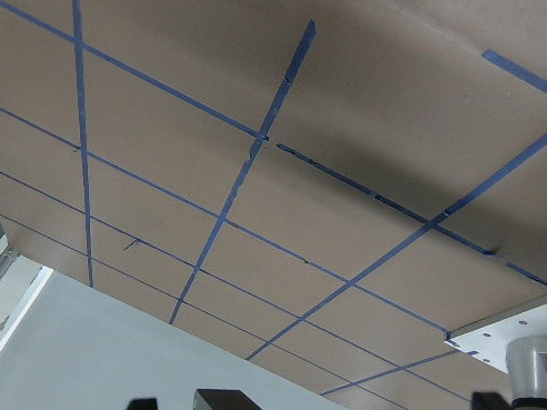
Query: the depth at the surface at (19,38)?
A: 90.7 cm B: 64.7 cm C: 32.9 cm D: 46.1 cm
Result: B
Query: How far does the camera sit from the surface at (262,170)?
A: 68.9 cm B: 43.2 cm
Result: A
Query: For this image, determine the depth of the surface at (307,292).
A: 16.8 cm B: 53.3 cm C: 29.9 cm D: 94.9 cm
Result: D
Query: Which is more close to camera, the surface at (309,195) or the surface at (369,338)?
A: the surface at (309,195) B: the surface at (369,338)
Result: A
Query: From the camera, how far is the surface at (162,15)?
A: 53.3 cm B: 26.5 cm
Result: A
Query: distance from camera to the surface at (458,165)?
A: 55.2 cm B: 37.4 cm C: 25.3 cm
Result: A
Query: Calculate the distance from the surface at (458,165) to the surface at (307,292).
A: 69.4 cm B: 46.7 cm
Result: B
